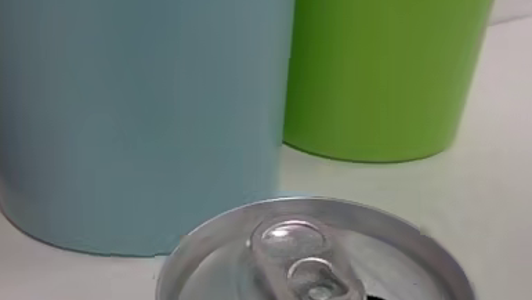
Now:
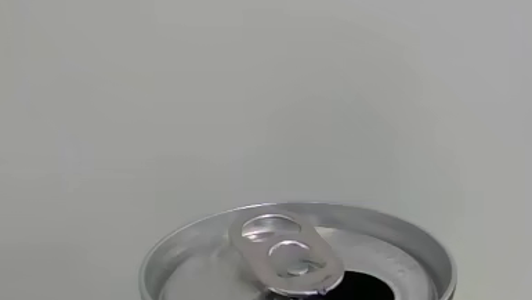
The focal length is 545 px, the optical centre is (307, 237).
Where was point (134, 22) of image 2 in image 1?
out of view
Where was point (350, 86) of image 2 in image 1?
out of view
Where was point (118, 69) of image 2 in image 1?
out of view
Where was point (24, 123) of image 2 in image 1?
out of view
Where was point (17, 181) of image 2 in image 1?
out of view
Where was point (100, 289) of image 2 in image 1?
out of view
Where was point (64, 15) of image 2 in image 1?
out of view
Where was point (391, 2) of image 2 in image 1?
out of view
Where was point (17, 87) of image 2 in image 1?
out of view
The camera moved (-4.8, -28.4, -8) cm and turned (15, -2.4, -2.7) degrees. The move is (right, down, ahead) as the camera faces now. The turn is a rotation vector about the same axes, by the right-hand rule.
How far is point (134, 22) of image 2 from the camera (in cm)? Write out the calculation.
Same point in image 1: out of view, so can't triangulate
Depth ≈ 27.2 cm
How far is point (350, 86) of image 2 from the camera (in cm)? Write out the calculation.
Same point in image 1: out of view, so can't triangulate
Depth ≈ 36.6 cm
